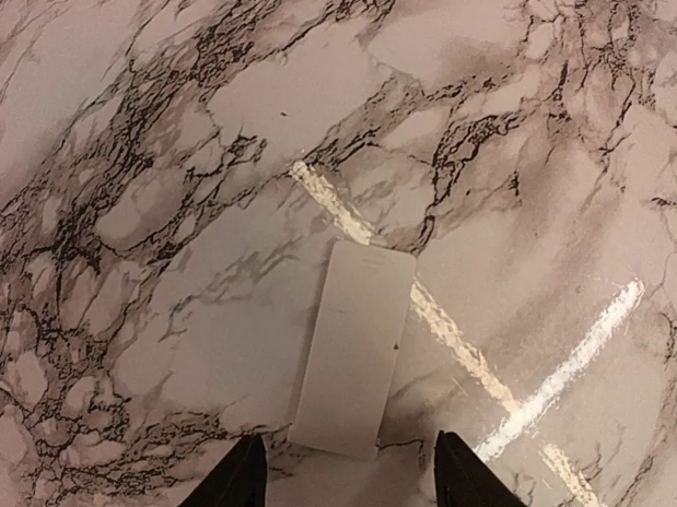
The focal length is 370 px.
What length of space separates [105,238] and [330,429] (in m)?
0.100

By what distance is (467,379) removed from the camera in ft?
0.325

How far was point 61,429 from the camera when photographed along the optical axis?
0.108 meters

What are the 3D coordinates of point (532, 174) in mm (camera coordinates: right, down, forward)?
(61, -25, 104)

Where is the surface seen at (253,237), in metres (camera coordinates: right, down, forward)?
(-0.026, -0.005, 0.109)

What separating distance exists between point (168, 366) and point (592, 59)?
0.623 feet

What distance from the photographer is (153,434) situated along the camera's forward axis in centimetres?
10.5

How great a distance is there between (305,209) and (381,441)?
0.073 metres

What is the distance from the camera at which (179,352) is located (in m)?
0.107

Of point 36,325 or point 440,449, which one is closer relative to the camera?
point 440,449

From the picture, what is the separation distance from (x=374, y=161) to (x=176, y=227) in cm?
6.6

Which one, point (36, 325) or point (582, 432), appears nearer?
point (582, 432)

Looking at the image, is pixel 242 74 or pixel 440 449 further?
pixel 242 74

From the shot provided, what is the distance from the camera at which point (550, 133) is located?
0.105 m

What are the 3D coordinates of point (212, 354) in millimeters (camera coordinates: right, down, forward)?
(-39, 31, 106)

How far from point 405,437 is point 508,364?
0.123 feet

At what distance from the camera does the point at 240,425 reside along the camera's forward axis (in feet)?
0.338

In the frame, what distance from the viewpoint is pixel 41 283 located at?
11.5 centimetres

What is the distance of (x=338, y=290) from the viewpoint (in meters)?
0.105

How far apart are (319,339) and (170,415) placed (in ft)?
0.190

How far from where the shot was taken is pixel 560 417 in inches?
3.73
